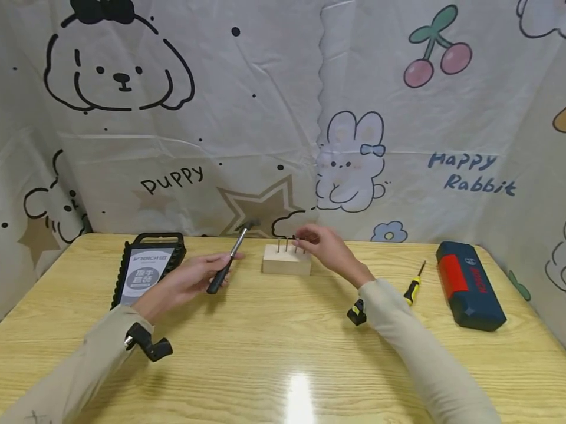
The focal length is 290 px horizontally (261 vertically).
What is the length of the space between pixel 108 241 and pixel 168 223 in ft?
0.428

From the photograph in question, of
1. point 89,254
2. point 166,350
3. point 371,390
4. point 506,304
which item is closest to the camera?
point 166,350

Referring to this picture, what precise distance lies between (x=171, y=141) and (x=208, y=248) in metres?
0.279

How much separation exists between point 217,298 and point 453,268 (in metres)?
0.496

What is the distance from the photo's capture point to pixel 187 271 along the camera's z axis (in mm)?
473

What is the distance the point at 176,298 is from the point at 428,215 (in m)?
0.578

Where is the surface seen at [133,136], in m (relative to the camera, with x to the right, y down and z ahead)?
(-0.282, -0.159, 0.566)

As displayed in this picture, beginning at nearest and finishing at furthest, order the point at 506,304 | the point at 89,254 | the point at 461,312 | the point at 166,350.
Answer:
the point at 166,350, the point at 461,312, the point at 506,304, the point at 89,254

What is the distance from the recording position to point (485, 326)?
50.9 cm

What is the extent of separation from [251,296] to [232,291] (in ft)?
0.136

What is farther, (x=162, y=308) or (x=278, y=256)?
(x=278, y=256)

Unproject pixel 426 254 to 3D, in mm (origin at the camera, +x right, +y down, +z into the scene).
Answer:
(350, 114, 688)

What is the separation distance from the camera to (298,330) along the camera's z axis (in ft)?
1.698

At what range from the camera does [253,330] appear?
20.39 inches

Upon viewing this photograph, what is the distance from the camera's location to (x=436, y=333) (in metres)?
0.521

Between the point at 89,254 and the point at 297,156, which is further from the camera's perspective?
the point at 89,254

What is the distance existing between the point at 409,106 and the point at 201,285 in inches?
21.12

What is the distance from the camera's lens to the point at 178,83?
1.667 ft

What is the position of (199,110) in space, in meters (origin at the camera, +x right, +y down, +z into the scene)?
(-0.150, -0.206, 0.537)

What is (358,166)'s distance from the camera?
614 millimetres

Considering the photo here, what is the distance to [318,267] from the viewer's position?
0.636 metres

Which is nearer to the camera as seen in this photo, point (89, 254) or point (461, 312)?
point (461, 312)

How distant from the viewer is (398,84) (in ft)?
1.685
